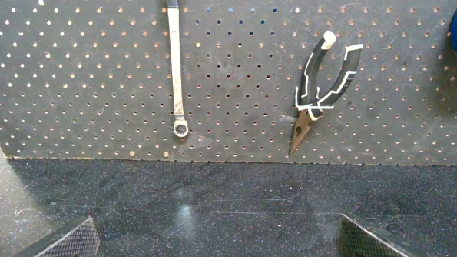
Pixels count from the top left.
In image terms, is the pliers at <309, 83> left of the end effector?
no
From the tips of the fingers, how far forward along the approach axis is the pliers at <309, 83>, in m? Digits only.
0.255
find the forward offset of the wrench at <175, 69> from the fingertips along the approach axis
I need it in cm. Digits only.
24.6
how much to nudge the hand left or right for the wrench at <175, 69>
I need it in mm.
left: 60
